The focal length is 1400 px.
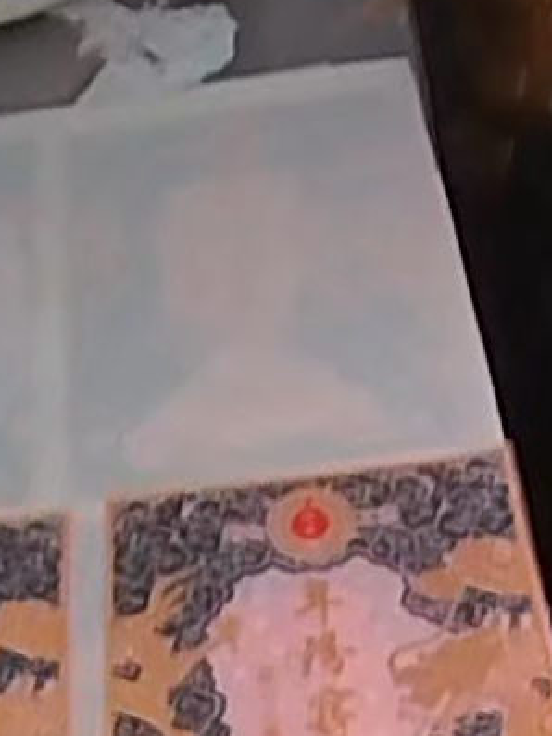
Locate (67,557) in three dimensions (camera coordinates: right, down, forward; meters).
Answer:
(-0.049, 0.044, 0.326)

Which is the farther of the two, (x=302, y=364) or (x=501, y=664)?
(x=302, y=364)

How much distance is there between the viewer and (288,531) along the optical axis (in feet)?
1.068

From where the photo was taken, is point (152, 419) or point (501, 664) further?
point (152, 419)

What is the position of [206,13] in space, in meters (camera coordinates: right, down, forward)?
(-0.022, -0.111, 0.454)

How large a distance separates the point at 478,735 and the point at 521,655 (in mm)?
21

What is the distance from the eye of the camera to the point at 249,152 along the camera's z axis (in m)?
0.414

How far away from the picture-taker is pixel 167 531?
1.077 ft

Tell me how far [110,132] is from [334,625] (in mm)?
185

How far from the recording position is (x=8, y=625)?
0.314 metres

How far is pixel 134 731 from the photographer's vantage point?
0.295m

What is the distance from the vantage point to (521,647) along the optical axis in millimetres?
298

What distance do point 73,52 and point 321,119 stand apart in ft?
0.307

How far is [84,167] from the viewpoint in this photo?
41.5cm

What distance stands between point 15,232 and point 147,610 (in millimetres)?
130

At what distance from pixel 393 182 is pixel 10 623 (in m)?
0.166

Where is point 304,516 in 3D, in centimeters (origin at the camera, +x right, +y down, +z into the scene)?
(0.7, 3.5, 32.8)

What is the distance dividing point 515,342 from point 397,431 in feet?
1.551

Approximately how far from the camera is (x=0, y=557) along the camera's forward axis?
32.7 centimetres

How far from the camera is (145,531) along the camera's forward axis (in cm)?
33.0
